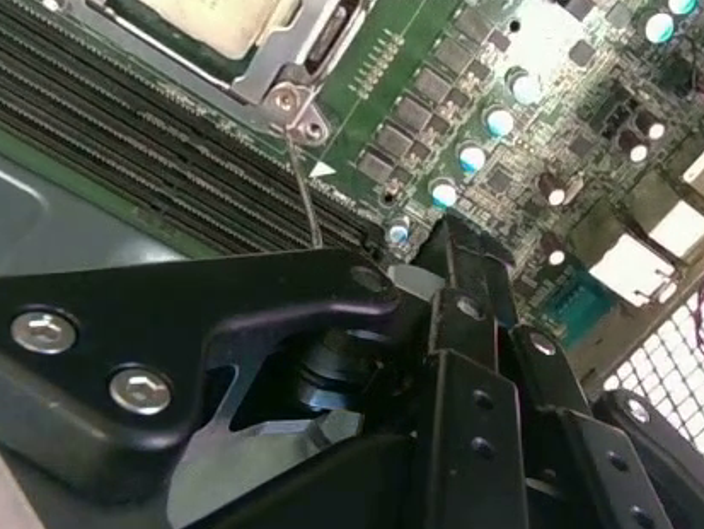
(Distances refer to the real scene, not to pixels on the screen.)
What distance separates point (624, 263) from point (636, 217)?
0.66 inches

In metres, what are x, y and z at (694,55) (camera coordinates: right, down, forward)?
(0.102, -0.062, 0.195)

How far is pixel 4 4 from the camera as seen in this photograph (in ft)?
0.67

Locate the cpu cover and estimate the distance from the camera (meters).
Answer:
(326, 53), 0.201 meters

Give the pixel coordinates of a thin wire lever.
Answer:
(302, 190)

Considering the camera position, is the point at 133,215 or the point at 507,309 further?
the point at 133,215

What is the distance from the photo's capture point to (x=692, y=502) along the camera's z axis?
9.5 cm

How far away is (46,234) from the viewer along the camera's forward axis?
8.40 inches

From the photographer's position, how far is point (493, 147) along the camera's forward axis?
0.21m

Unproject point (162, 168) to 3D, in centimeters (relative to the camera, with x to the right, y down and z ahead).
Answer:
(-6.0, -3.0, 22.4)

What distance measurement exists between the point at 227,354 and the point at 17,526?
30 mm

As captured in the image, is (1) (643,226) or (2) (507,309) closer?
(2) (507,309)

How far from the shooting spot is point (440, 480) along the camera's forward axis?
7.2 cm

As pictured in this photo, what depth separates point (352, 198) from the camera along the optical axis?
227mm

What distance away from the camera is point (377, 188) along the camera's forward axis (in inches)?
8.83

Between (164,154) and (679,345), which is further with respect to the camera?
(164,154)

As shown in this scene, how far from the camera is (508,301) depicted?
13.5cm

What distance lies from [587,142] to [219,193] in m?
0.12
